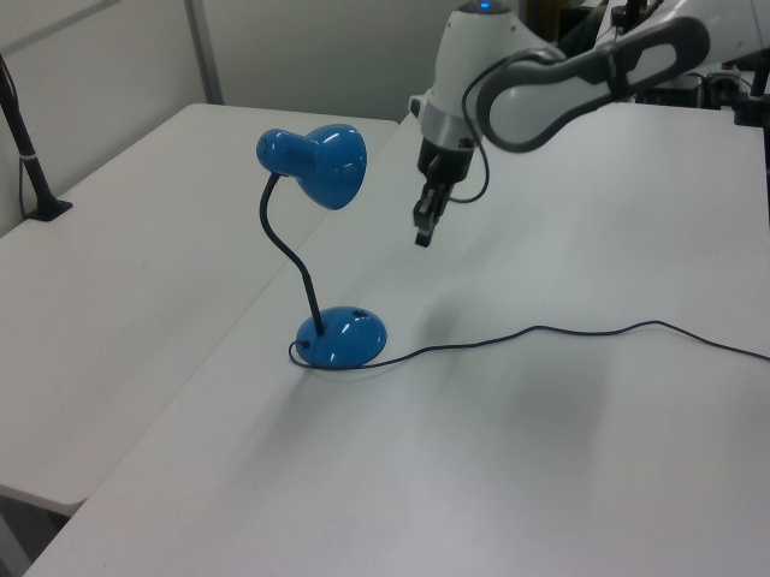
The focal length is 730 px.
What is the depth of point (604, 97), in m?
0.826
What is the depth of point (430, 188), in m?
1.038
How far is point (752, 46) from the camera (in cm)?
80.7
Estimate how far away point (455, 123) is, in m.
0.967
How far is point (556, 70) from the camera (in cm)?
83.1
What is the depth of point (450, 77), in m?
0.937
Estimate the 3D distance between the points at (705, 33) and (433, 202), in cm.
40.9
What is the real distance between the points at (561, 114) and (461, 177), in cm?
21.6
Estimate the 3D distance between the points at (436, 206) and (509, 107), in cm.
24.7
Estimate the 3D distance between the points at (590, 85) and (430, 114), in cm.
23.5
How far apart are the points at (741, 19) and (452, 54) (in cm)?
32.7
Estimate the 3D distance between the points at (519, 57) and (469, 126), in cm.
11.3
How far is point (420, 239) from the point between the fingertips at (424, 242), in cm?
1.9
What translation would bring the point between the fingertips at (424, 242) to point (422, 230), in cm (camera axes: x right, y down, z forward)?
-0.3, -1.6, -2.8
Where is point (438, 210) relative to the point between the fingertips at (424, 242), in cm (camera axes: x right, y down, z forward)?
1.8, -4.2, -5.8
